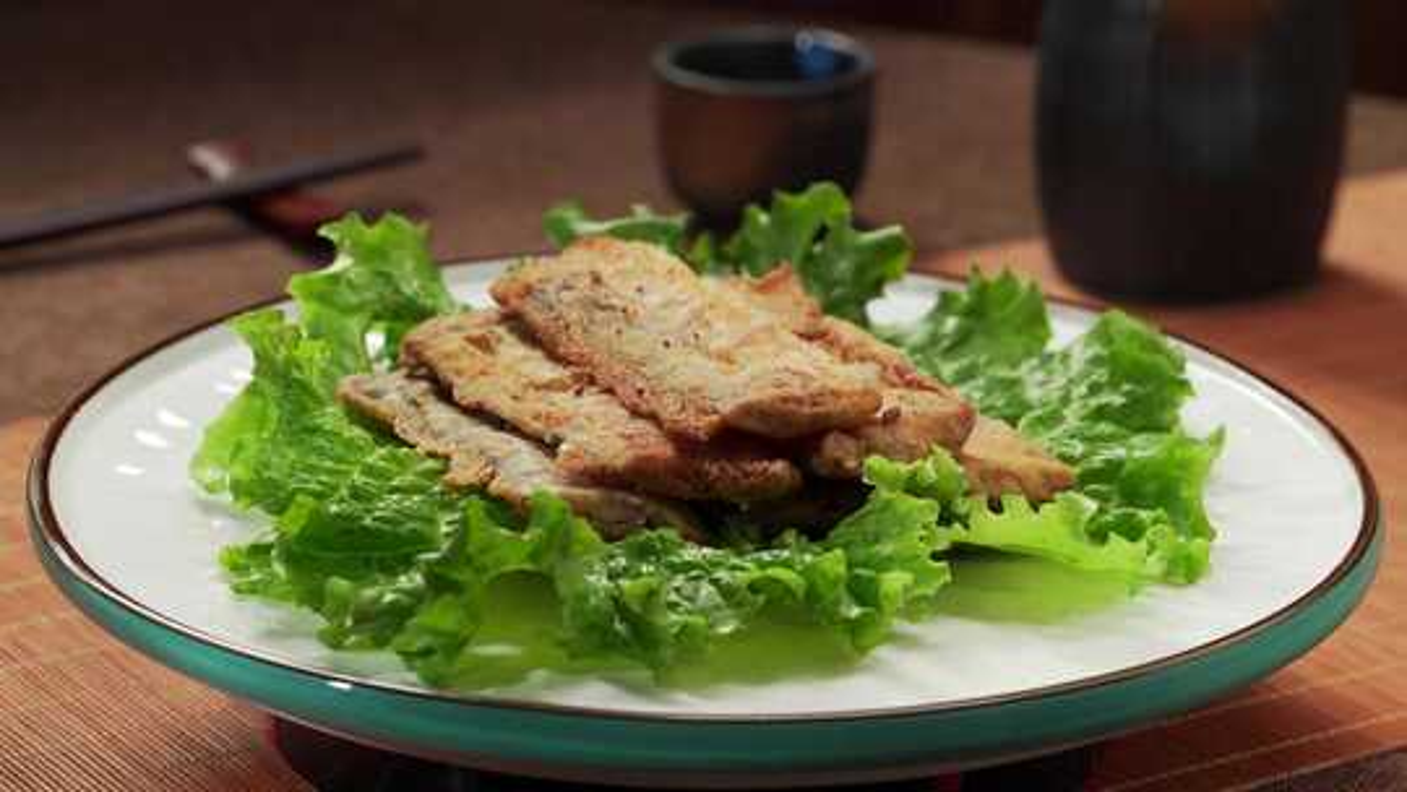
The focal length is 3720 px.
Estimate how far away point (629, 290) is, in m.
0.679
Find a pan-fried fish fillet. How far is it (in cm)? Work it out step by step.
Pixel: (584, 415)
Opposite edges: (407, 337), (782, 493)
Apparent size = √((782 - 407)² + (493 - 337)²) = 406 px
True size ≈ 7.0 cm
Depth = focal length · true size / apparent size = 3720 · 7.0 / 406 = 64.1 cm
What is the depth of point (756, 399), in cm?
61.6
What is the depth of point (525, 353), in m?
0.676
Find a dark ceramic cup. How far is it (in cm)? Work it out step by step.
Pixel: (762, 115)
Opposite edges: (660, 141), (874, 84)
Apparent size = √((874 - 660)² + (141 - 84)²) = 221 px
True size ≈ 6.0 cm
Depth = focal length · true size / apparent size = 3720 · 6.0 / 221 = 101.0 cm
